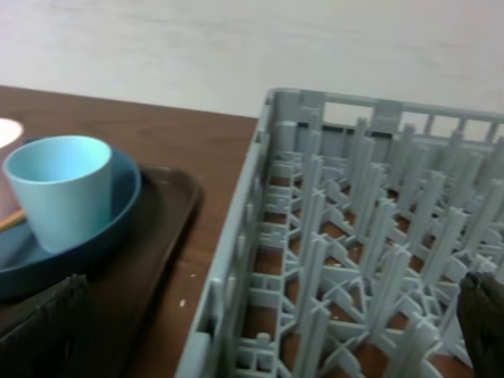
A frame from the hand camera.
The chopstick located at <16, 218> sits 294 millimetres from the gripper's fingertips.
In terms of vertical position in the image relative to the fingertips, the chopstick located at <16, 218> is further up.
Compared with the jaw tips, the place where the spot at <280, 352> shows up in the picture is lower.
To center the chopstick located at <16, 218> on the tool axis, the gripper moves 209 millimetres left and 90 millimetres down.
